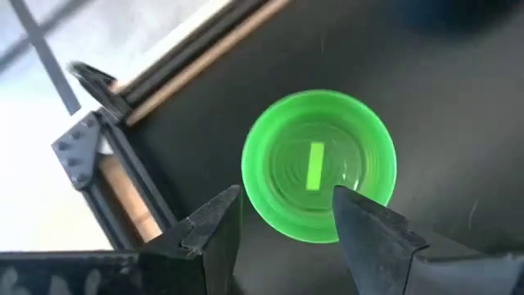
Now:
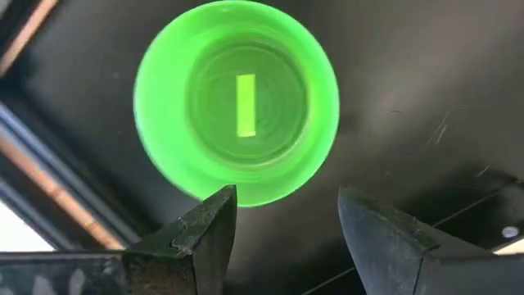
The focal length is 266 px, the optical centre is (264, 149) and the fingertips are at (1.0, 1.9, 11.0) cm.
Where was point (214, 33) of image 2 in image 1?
[304, 110]
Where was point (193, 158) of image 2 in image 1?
[267, 198]
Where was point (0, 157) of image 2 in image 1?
[107, 183]
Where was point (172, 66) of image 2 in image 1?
[267, 130]
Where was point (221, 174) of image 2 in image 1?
[287, 216]
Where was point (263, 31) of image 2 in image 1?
[341, 114]
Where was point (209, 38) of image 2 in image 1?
[297, 113]
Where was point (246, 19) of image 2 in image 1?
[333, 105]
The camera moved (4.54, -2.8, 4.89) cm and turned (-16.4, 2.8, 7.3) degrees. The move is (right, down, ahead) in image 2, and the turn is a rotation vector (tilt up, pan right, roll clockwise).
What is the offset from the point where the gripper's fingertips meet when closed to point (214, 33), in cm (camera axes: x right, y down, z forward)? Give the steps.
Same point in image 1: (304, 110)
Lens distortion: small
Without the rotation = (304, 110) rotated by (16.4, -2.8, -7.3) degrees = (283, 23)
Disparity in x = 283 - 214 = 69 px
Pixels from centre = 283 - 264 = 19 px
Depth = (focal length * move right - pixels from centre * move ahead) / disparity = (266 * 4.54 - 19 * 4.89) / 69 = (1207.64 - 92.91) / 69 = 1114.73 / 69 = 16.2 cm
Right of the camera = (x - centre x) * depth / focal length = (214 - 264) * 16.2 / 266 = -3.0 cm
Down from the camera = (y - centre y) * depth / focal length = (33 - 149) * 16.2 / 266 = -7.1 cm
From the fingertips = (right, down, depth) - fingertips = (-3.0, -7.1, 16.2) - (1.0, 1.9, 11.0) = (-4.0, -9.0, 5.2) cm
Between the fingers? no
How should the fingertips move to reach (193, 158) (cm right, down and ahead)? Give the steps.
Same point in image 1: (267, 198)
Lens distortion: small
Without the rotation = (267, 198) rotated by (16.4, -2.8, -7.3) degrees = (255, 121)
Disparity in x = 255 - 193 = 62 px
Pixels from centre = 255 - 264 = -9 px
Depth = (focal length * move right - pixels from centre * move ahead) / disparity = (266 * 4.54 - (-9) * 4.89) / 62 = (1207.64 - (-44.01)) / 62 = 1251.65 / 62 = 20.2 cm
Right of the camera = (x - centre x) * depth / focal length = (193 - 264) * 20.2 / 266 = -5.4 cm
Down from the camera = (y - centre y) * depth / focal length = (158 - 149) * 20.2 / 266 = 0.7 cm
From the fingertips = (right, down, depth) - fingertips = (-5.4, 0.7, 20.2) - (1.0, 1.9, 11.0) = (-6.4, -1.2, 9.2) cm
Between the fingers? no
